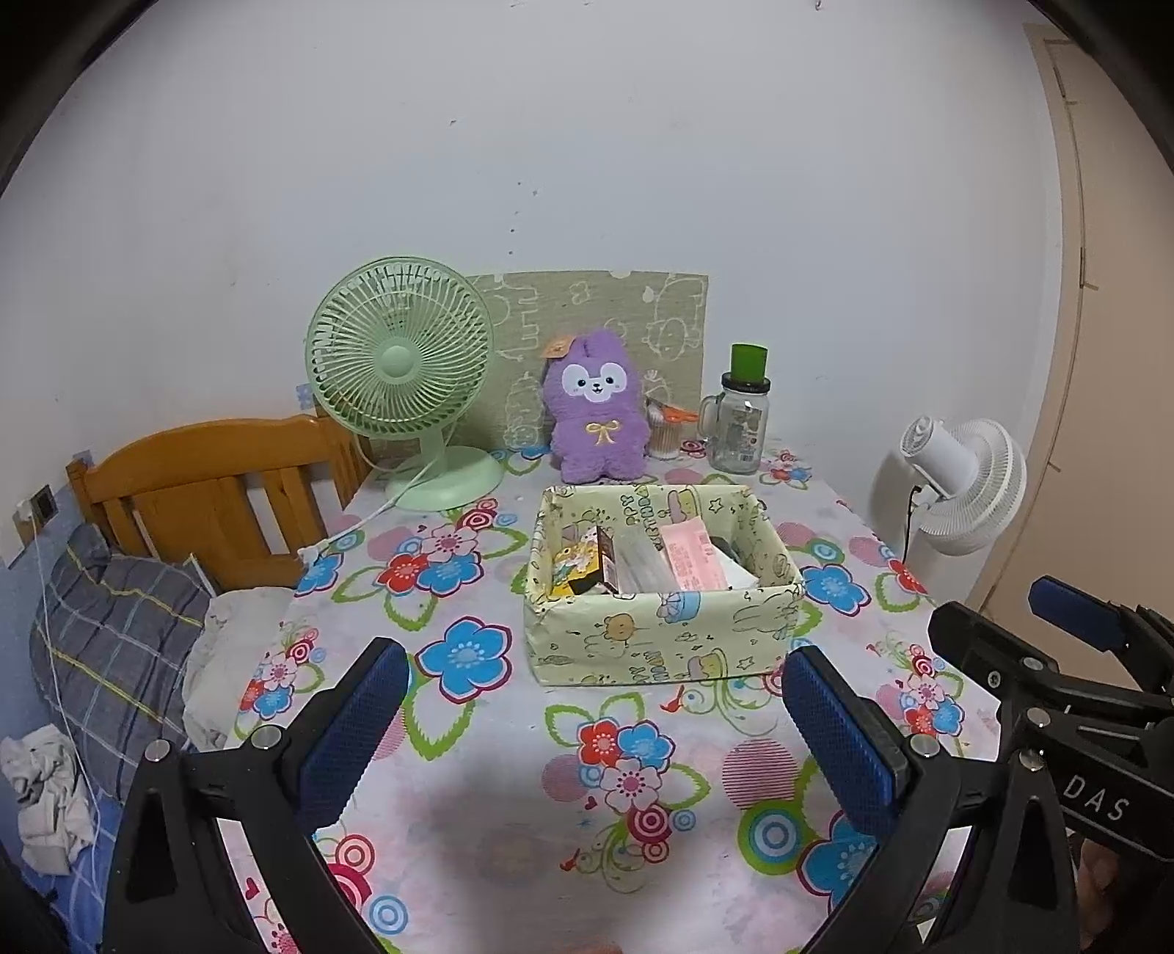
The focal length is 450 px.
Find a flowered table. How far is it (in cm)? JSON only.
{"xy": [470, 808], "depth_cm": 24.6}
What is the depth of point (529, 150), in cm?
49.0
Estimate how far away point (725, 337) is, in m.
0.674
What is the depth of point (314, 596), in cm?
41.6
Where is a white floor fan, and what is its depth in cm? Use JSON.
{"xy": [962, 485], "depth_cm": 63.5}
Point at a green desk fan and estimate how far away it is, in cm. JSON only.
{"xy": [402, 375], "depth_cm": 43.0}
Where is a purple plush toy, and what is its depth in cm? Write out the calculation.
Pixel: (596, 408)
Edge pixels: (549, 415), (641, 400)
Apparent span = √((641 − 549)² + (415 − 400)²) = 93 px
Actual span ≈ 13.1 cm
Distance = focal length × actual span ÷ apparent span = 450 × 13.1 ÷ 93 = 63.4 cm
